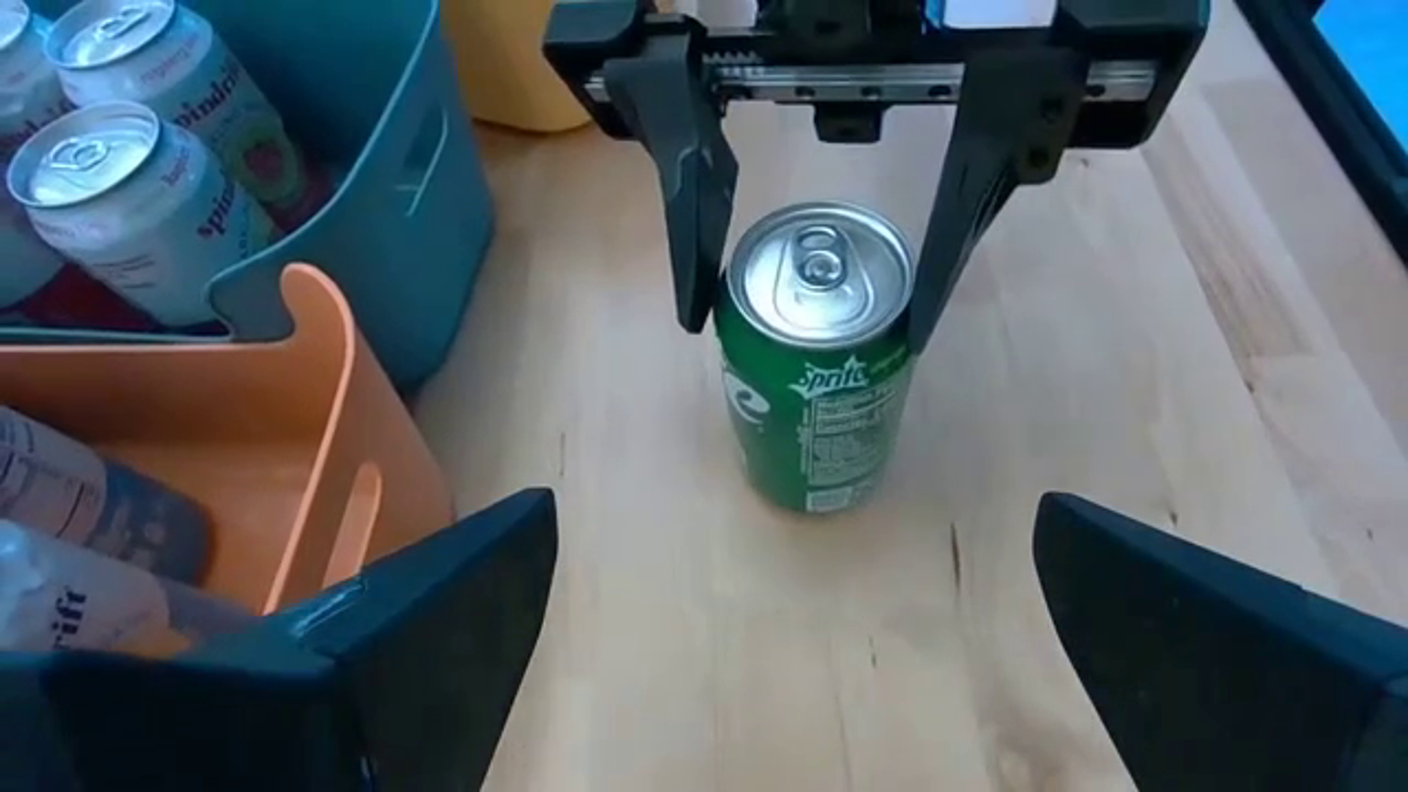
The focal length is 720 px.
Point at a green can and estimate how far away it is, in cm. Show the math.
Position in the image: (819, 278)
Edge pixels: (721, 355), (910, 359)
Size in pixels = √((910 - 721)² + (359 - 355)²) = 189 px
True size ≈ 5.7 cm
Depth = focal length · true size / size in pixels = 720 · 5.7 / 189 = 21.7 cm
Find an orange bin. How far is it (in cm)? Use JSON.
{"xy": [267, 425], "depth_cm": 31.1}
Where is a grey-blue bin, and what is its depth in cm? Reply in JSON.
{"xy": [344, 58], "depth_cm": 36.0}
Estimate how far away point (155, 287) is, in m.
0.277
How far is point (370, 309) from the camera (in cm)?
28.8
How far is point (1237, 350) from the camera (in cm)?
31.3
